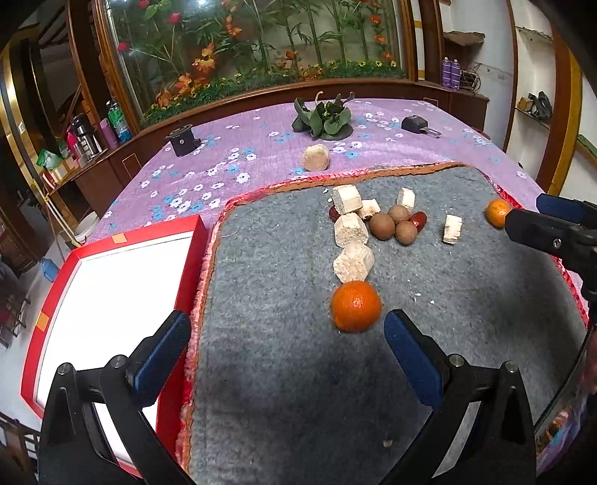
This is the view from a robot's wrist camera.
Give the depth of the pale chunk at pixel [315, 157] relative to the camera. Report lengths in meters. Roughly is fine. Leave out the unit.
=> 0.30
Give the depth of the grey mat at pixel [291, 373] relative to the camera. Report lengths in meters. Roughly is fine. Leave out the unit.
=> 0.14
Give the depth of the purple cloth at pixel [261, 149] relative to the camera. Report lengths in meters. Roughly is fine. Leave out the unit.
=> 0.40
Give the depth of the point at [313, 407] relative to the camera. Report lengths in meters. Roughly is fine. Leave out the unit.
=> 0.12
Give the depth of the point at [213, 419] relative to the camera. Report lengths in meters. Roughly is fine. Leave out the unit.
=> 0.12
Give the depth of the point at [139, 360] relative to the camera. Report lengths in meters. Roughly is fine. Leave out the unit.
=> 0.06
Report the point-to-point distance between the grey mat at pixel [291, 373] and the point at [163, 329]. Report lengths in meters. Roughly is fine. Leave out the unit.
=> 0.09
